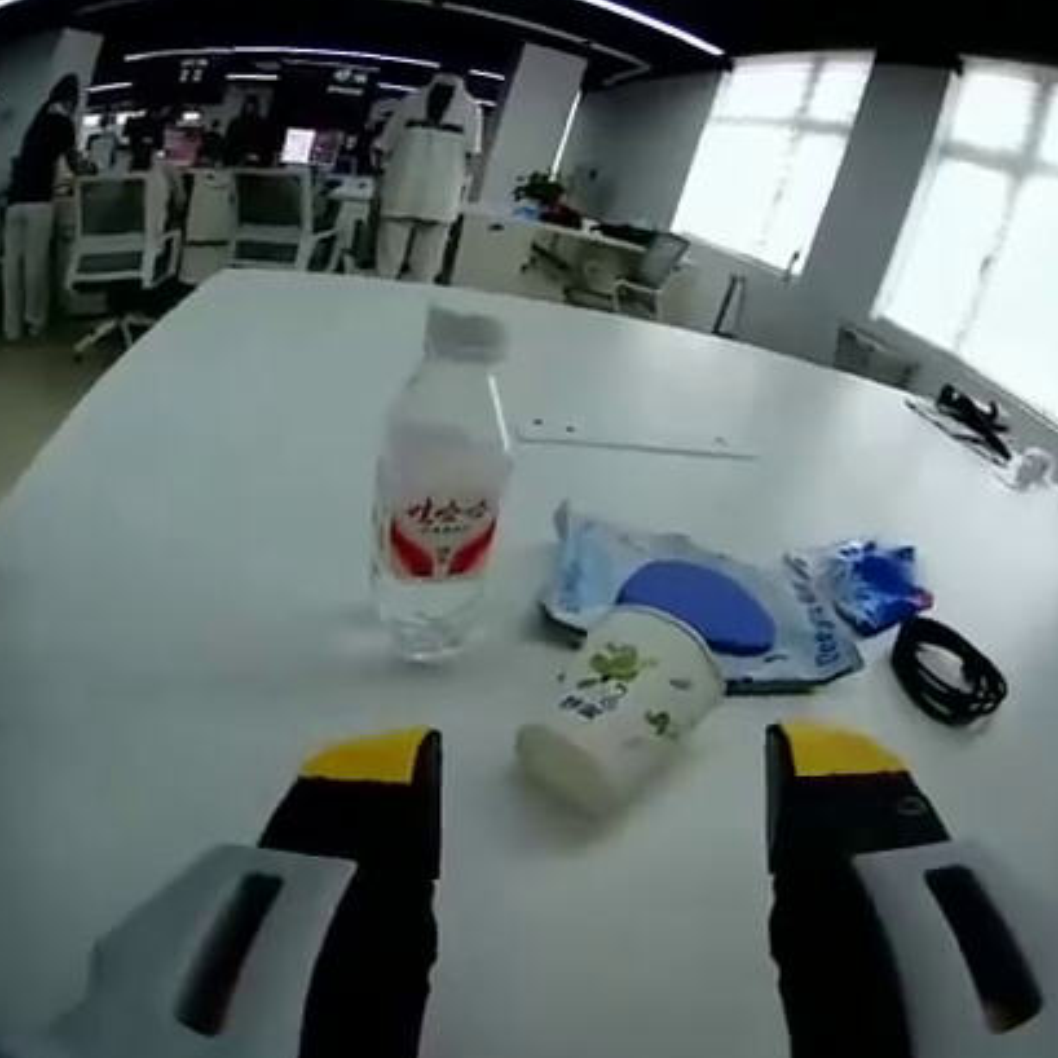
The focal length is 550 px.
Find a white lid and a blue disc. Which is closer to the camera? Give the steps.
White lid: pixel (459, 334), depth ≈ 18.7 cm
Blue disc: pixel (694, 593), depth ≈ 36.0 cm
Comparison: 18.7 < 36.0
Closer: white lid
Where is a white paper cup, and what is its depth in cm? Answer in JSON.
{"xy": [642, 684], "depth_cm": 21.7}
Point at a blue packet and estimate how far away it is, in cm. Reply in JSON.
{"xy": [601, 554], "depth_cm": 36.4}
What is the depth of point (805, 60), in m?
2.981
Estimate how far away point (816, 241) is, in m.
3.090
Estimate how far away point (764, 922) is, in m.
0.179
